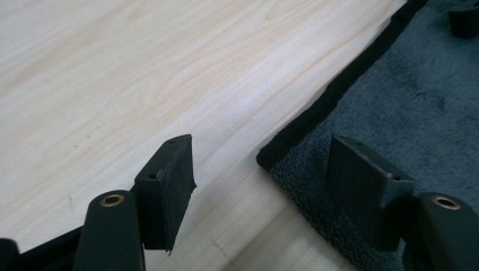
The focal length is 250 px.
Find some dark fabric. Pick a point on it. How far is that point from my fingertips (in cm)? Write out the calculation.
Where the fingertips would meet: pixel (260, 151), depth ~ 11.4 cm
Dark fabric: pixel (406, 110), depth ~ 13.8 cm
Ahead = object depth - fingertip depth = 13.8 - 11.4 = 2.4 cm
Right of the fingertips ~ 8.5 cm
Down from the fingertips ~ -2.2 cm
Distance = sqrt(ahead**2 + right**2 + down**2) = sqrt(2.4**2 + 8.5**2 + (-2.2)**2) = 9.1 cm
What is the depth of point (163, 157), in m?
0.079
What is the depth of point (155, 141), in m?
0.134
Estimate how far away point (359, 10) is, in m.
0.178
